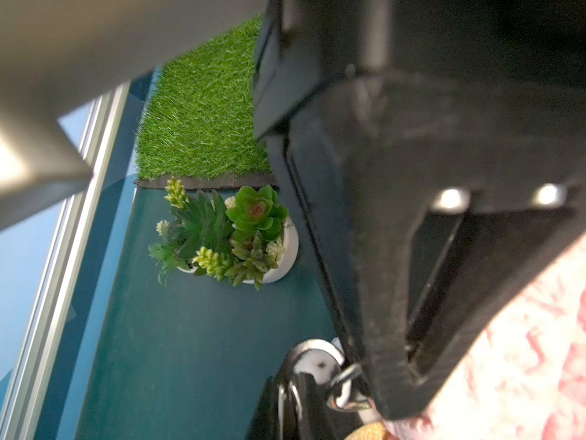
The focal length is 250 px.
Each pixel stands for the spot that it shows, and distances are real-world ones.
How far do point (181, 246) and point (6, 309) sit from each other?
274mm

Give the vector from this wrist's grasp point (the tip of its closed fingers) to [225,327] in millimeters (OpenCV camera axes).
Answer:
(-75, 57, 176)

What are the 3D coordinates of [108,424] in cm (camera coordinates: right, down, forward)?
(-24.8, 25.7, 31.4)

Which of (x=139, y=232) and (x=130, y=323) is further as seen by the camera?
(x=139, y=232)

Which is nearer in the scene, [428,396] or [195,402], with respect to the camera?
[428,396]

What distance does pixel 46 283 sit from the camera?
0.996 feet

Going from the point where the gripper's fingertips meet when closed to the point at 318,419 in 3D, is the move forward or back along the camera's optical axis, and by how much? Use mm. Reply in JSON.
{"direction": "back", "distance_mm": 27}

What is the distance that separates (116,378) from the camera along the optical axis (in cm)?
32.6

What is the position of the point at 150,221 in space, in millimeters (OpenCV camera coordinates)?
(-212, 3, 366)

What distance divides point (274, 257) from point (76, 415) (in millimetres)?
408

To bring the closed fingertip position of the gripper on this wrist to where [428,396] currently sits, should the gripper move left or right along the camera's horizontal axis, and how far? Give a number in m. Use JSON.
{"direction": "right", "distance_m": 0.038}

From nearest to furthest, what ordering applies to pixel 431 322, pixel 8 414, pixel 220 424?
pixel 431 322 < pixel 220 424 < pixel 8 414

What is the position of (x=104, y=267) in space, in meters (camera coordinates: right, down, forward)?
(-0.287, 0.069, 0.371)

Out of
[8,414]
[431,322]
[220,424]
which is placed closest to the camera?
[431,322]

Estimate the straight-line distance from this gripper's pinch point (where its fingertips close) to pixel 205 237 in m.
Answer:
0.15

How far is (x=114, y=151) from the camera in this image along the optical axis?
14.82 inches

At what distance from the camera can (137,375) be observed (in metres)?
0.31

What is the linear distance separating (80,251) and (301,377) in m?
0.37

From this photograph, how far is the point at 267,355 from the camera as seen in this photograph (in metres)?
0.24

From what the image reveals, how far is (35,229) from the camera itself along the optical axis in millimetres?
308

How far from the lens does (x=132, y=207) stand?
1.286ft

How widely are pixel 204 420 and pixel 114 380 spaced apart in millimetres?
169

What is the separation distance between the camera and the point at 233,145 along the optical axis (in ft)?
1.01

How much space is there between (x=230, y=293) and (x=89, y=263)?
0.24m

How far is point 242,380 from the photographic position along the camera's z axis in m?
0.24

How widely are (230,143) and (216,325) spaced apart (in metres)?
0.20

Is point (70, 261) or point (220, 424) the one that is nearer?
point (220, 424)
